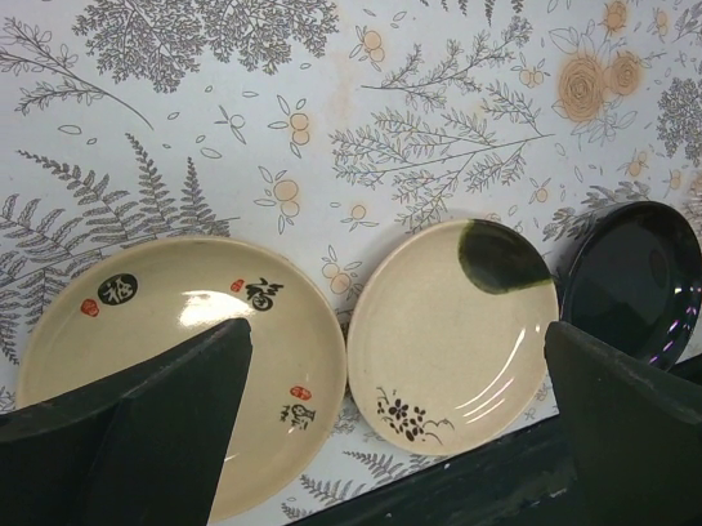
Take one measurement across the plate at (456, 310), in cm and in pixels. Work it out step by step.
Actual size ≈ 14.8 cm
Edges: (428, 454), (472, 221)
Size in the image = √((472 − 428)² + (454 − 221)²) = 237 px
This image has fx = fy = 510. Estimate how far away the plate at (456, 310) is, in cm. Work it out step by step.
Depth = focal length × actual size / size in the image = 510 × 14.8 / 237 = 31.8 cm
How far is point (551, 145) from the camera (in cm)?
33.8
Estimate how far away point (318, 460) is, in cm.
30.6
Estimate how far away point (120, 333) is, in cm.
24.2
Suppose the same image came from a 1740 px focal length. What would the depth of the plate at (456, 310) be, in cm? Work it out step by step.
Depth = focal length × actual size / size in the image = 1740 × 14.8 / 237 = 108.7 cm
